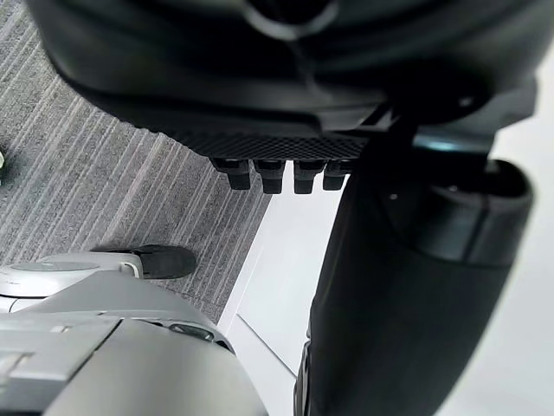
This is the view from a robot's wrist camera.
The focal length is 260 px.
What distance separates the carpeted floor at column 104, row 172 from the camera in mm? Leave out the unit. 535
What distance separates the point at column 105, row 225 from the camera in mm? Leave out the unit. 534
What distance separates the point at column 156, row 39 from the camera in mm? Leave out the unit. 42
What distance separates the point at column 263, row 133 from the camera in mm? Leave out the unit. 63
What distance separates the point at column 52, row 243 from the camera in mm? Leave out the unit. 499
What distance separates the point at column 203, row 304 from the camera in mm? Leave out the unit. 607
